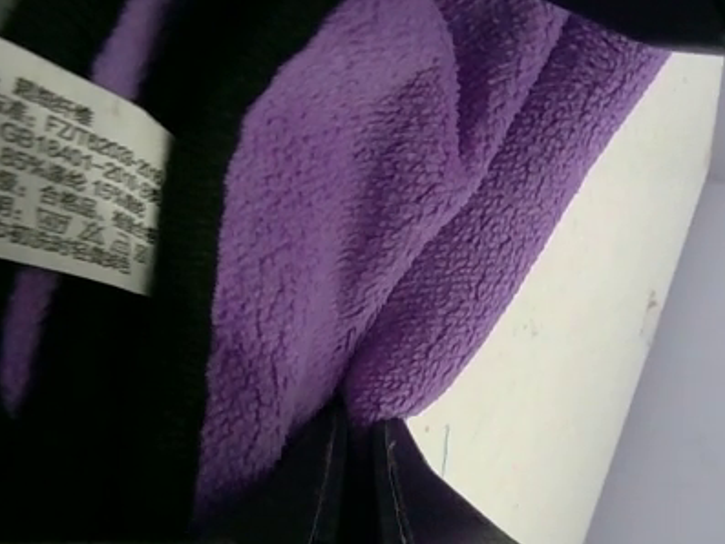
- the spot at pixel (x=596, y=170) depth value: 350 millimeters
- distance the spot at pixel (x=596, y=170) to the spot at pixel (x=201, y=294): 293 millimeters
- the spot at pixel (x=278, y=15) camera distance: 95 millimeters
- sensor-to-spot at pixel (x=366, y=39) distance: 108 millimeters
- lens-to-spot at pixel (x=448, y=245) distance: 139 millimeters
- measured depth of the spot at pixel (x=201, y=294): 94 millimeters
